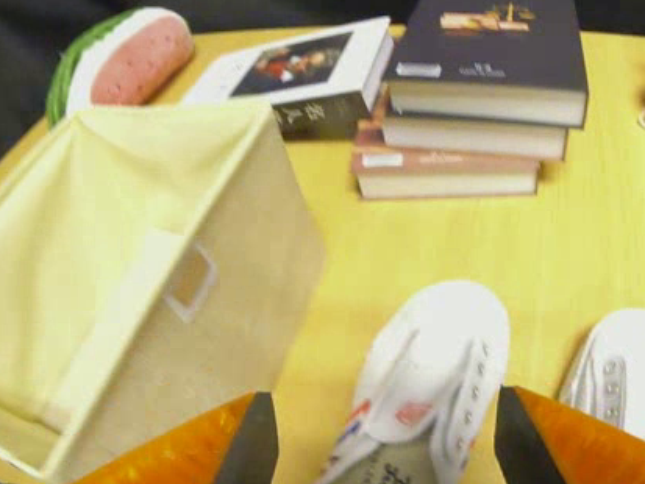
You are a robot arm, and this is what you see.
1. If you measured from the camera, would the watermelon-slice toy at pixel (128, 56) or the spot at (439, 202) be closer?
Of the watermelon-slice toy at pixel (128, 56) and the spot at (439, 202), the camera is closer to the spot at (439, 202).
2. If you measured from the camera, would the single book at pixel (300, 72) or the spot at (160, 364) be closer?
Of the single book at pixel (300, 72) and the spot at (160, 364), the camera is closer to the spot at (160, 364).
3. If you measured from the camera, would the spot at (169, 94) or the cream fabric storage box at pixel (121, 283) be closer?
Of the spot at (169, 94) and the cream fabric storage box at pixel (121, 283), the camera is closer to the cream fabric storage box at pixel (121, 283).
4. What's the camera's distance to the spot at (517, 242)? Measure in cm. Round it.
Relative to the camera, the spot at (517, 242) sits at a depth of 40 cm.
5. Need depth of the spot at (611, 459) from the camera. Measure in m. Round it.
Looking through the camera, the spot at (611, 459) is about 0.09 m away.
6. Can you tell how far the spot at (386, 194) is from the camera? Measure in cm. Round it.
The camera sees the spot at (386, 194) at a depth of 45 cm.
